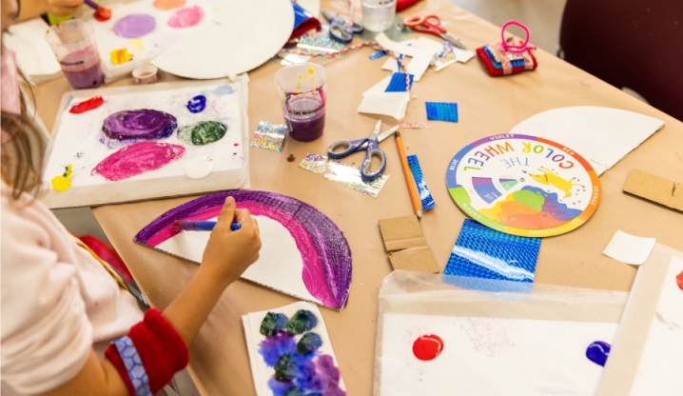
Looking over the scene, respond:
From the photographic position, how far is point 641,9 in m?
1.04

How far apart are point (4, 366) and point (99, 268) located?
10.7 inches

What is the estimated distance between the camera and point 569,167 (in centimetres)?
81

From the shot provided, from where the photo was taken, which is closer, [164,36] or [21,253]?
[21,253]

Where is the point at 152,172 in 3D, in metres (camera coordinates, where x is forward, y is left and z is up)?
(0.84, 0.33, 0.04)

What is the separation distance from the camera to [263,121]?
3.11 ft

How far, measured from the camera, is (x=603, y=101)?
3.06ft

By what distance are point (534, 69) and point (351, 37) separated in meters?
0.41

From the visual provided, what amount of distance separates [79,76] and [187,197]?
0.44 m

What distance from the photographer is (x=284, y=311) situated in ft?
2.11

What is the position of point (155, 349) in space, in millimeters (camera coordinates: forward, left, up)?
(570, 219, -179)

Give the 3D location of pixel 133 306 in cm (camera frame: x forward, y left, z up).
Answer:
(72, 31, -16)

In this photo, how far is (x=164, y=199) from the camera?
811 millimetres

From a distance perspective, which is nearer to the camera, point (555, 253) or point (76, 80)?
point (555, 253)

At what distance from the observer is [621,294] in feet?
2.12

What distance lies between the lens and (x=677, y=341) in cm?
59

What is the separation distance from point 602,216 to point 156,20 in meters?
1.09

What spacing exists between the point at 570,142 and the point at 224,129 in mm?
632

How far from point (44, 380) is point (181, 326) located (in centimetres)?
16

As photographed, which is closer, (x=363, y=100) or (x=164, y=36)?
(x=363, y=100)

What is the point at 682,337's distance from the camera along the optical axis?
595 mm

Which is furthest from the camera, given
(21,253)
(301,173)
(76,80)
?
(76,80)

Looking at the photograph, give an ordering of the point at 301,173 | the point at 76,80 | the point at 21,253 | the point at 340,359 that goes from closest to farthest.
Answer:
the point at 21,253 < the point at 340,359 < the point at 301,173 < the point at 76,80
